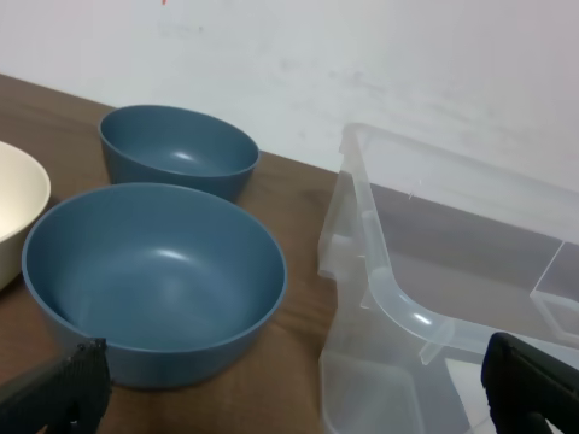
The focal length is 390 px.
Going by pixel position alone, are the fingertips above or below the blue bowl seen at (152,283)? below
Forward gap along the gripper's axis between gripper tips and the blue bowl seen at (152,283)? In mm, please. roughly 189 millimeters
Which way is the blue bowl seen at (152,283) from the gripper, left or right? left
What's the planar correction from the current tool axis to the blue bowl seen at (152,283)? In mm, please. 109 millimeters left, 114 millimeters down
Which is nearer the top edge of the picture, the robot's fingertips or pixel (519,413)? the robot's fingertips
